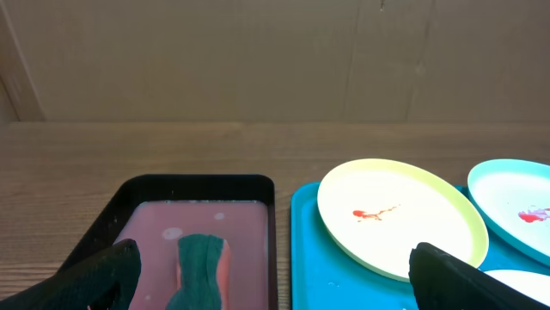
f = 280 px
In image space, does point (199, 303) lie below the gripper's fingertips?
yes
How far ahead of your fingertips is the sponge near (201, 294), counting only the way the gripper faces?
approximately 85 mm
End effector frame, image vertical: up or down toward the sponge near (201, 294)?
down
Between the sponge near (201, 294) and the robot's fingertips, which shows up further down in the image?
the sponge near (201, 294)
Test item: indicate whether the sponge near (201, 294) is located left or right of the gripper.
left
